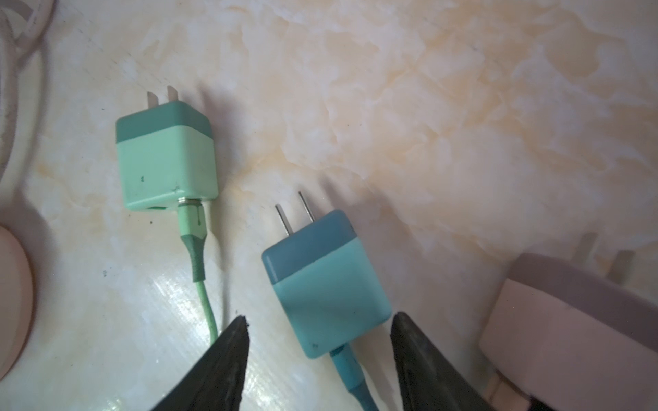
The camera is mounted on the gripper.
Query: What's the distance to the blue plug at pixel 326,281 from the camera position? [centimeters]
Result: 9.4 cm
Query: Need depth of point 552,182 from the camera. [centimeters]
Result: 10.8 cm
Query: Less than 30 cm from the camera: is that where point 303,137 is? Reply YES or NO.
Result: YES
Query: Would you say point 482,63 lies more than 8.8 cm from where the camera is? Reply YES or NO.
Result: YES
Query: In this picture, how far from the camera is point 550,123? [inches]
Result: 4.4 in
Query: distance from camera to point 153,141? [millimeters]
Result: 112 mm
